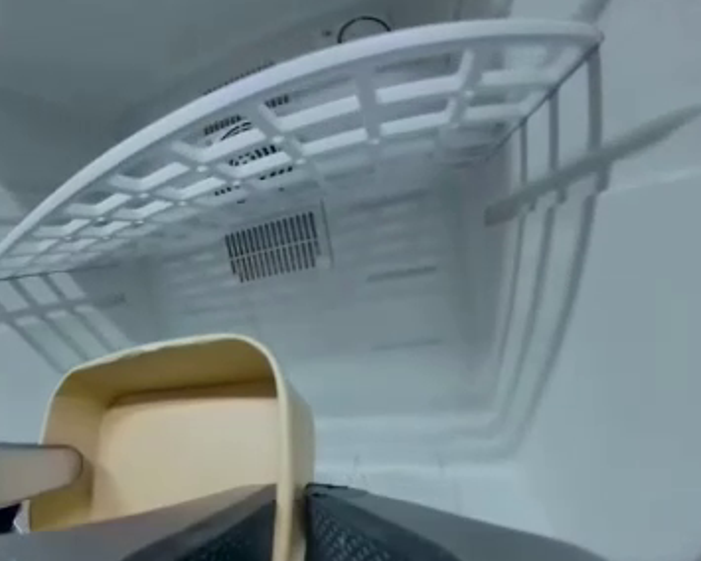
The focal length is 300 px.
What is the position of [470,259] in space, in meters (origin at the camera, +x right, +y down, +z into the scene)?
(0.093, -0.017, 0.231)

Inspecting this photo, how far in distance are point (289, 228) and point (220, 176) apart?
4.99 inches

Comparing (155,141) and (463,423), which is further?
(463,423)

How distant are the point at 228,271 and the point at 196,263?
38 millimetres

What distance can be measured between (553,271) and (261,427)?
0.501 feet

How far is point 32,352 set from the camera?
0.509 ft

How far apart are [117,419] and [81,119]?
0.32m

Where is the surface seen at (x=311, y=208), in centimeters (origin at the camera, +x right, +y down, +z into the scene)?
(-3.2, -6.2, 25.4)

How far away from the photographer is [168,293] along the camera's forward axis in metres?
0.28

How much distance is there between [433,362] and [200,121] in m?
0.23

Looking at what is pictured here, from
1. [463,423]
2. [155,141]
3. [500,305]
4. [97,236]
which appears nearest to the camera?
[155,141]

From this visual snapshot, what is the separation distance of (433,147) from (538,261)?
78 mm

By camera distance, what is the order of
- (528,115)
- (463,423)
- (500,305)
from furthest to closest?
(463,423), (500,305), (528,115)

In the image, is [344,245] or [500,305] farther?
[344,245]

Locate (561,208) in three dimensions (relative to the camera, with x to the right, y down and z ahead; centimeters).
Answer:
(8.7, -3.2, 11.5)

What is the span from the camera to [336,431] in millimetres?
261

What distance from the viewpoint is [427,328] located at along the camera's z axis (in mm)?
246

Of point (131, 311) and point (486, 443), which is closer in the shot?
point (486, 443)

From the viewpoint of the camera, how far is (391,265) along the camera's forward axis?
248 mm

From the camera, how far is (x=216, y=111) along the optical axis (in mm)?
83

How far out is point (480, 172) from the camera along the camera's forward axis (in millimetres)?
202

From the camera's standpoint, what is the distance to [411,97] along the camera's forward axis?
0.329ft

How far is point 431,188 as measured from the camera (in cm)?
23.8
